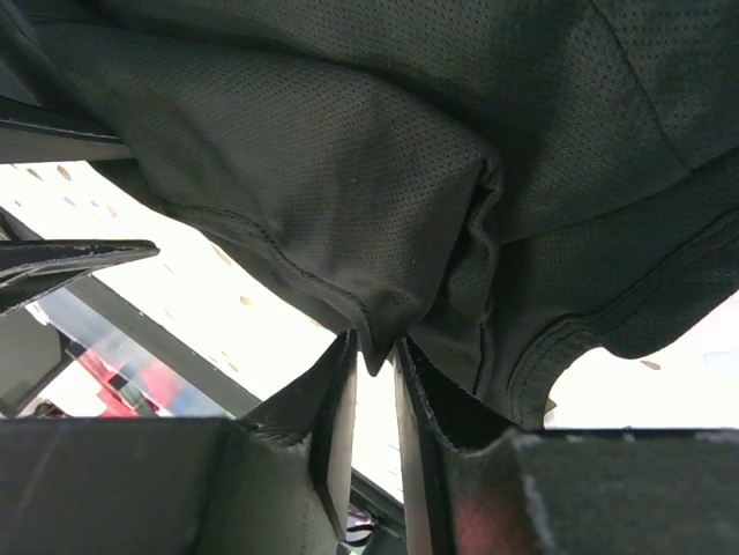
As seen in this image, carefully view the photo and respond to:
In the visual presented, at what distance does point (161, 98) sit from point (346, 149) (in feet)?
0.219

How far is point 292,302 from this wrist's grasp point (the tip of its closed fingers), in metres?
0.060

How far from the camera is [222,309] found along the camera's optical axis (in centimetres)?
29.5

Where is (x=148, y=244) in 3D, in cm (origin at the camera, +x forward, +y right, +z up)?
(17.2, -8.8, 1.5)

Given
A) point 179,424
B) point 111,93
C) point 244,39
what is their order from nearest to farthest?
1. point 179,424
2. point 244,39
3. point 111,93

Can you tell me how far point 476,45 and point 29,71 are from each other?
186mm

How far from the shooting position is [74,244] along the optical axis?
0.506 ft

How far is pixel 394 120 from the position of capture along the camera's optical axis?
0.329 ft

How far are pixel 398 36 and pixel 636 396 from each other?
4.80 inches

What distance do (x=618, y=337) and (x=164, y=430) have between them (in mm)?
104

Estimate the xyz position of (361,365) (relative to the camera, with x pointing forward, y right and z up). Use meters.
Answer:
(0.236, -0.009, -0.042)

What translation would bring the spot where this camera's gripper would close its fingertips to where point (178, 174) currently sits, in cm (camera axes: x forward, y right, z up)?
(1.9, -7.3, 5.9)

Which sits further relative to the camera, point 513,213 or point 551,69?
point 513,213

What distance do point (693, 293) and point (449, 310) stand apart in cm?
6.3

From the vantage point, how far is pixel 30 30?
0.480ft

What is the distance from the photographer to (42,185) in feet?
1.060

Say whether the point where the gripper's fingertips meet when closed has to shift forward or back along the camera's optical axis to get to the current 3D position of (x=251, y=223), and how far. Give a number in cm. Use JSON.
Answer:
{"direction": "forward", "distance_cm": 2.1}

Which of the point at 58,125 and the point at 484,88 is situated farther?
the point at 58,125

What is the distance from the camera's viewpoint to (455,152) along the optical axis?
0.096 metres

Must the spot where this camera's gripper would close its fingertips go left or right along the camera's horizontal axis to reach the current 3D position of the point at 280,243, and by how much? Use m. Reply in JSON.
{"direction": "left", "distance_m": 0.034}

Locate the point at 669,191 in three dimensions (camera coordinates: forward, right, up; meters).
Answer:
(0.087, 0.056, 0.018)

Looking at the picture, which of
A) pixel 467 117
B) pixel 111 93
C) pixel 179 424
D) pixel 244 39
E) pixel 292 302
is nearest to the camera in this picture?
pixel 179 424

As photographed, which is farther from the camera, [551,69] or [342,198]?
[342,198]

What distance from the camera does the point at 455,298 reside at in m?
0.131

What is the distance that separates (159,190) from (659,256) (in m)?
0.175

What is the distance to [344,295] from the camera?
0.502 ft

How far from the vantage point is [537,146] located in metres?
0.092
